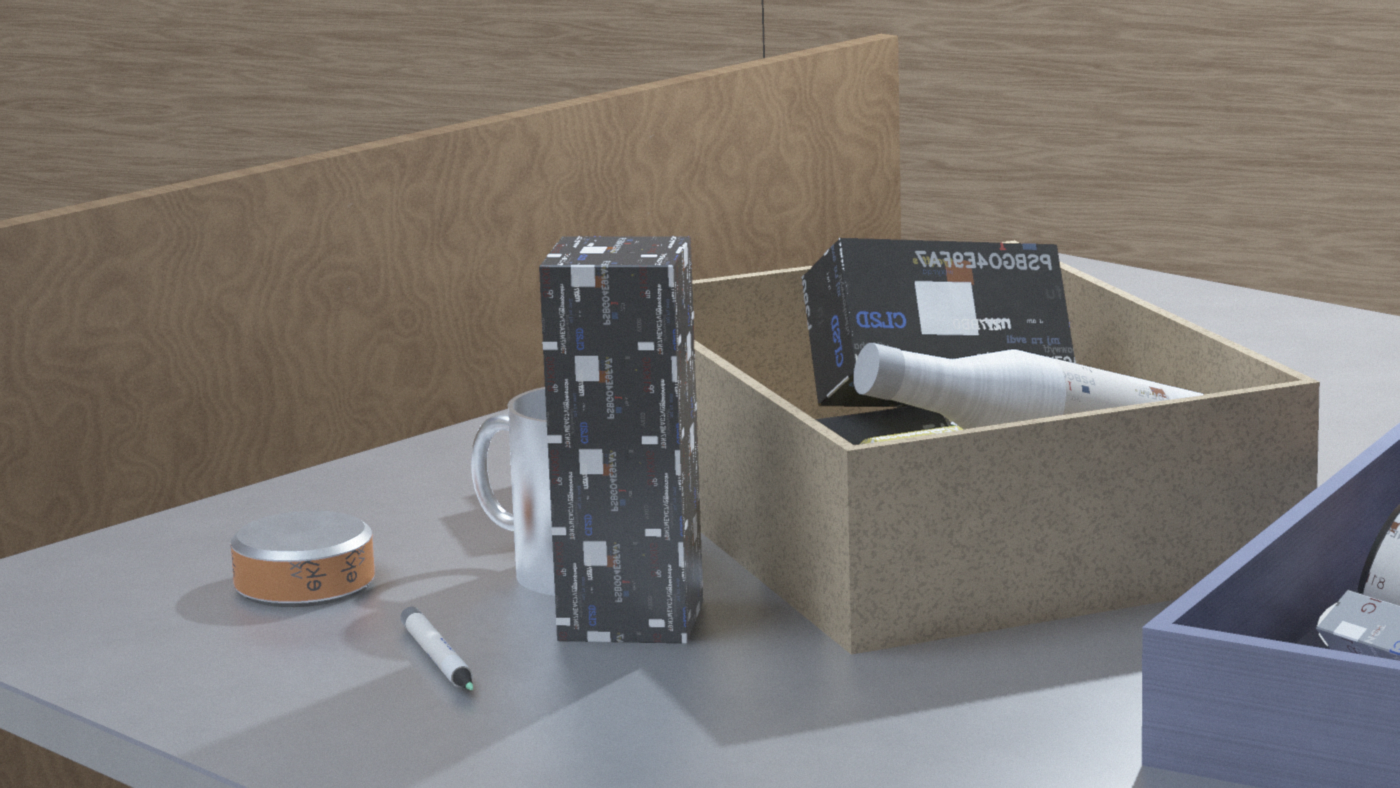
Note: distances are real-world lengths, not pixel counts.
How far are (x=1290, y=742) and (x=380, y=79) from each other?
3534 millimetres

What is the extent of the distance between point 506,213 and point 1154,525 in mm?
793

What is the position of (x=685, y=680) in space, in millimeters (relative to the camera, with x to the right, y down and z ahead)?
(-8, 158, 1745)

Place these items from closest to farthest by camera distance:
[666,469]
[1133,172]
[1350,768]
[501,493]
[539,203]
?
[1350,768]
[666,469]
[501,493]
[539,203]
[1133,172]

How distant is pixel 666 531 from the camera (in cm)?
178.1

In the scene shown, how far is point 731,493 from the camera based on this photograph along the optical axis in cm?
192.6

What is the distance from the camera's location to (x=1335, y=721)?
154.7 centimetres

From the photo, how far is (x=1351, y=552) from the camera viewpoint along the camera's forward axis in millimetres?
1826

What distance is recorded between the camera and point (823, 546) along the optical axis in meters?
1.793

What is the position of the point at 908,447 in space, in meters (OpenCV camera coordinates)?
(0.116, 0.030, 1.754)

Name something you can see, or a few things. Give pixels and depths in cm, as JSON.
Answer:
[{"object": "can", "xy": [302, 558], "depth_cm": 186.8}, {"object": "box", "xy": [622, 437], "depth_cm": 176.9}]

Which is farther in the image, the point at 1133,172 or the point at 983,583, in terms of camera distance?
the point at 1133,172

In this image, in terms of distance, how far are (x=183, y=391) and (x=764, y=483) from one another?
0.578m

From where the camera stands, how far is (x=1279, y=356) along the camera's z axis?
2335 millimetres

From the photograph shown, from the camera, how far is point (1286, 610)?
1741 millimetres

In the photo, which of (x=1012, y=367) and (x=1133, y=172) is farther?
(x=1133, y=172)

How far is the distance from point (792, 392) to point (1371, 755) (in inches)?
27.41

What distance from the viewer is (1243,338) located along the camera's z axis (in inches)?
93.93
